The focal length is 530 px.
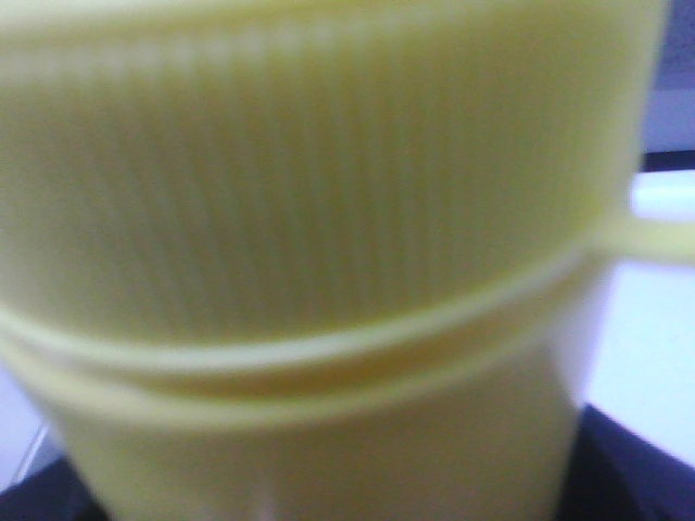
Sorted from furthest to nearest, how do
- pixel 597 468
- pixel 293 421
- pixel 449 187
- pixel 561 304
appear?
pixel 561 304 > pixel 449 187 > pixel 293 421 > pixel 597 468

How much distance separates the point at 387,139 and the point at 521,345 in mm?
79

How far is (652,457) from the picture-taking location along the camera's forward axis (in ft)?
0.240

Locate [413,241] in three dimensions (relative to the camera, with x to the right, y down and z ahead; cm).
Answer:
(1.9, -0.2, 14.9)

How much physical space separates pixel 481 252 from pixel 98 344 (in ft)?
0.386

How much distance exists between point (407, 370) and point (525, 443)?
0.181ft

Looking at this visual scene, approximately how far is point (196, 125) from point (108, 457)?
0.261 feet

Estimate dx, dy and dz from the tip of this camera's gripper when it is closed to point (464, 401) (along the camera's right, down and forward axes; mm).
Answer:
(24, 2, 2)

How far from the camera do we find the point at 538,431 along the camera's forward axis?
10.9cm

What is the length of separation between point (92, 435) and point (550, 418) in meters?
0.080

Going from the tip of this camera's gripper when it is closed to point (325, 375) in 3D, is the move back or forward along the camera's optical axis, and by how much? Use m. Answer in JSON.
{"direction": "forward", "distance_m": 0.034}

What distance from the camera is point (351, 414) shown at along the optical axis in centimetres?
12.4

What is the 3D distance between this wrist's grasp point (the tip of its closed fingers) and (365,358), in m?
0.037

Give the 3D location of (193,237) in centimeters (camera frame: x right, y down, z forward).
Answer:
(-4.0, -0.3, 14.3)

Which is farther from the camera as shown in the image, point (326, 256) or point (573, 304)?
point (573, 304)

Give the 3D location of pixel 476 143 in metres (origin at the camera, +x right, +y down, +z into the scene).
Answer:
(0.035, -0.028, 0.143)

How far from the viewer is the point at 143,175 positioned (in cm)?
13.7

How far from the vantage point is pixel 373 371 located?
0.501 feet

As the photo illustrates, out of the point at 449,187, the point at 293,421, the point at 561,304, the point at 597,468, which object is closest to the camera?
the point at 597,468

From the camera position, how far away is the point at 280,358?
15.3 centimetres

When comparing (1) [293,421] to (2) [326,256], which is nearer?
(1) [293,421]

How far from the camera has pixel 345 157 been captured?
136 millimetres

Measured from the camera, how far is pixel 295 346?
0.154 meters

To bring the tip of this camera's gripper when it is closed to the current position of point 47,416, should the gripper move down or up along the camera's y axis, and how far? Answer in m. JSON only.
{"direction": "down", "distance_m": 0.019}

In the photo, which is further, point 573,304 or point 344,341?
point 573,304

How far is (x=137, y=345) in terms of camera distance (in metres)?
0.158

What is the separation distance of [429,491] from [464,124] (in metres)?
0.088
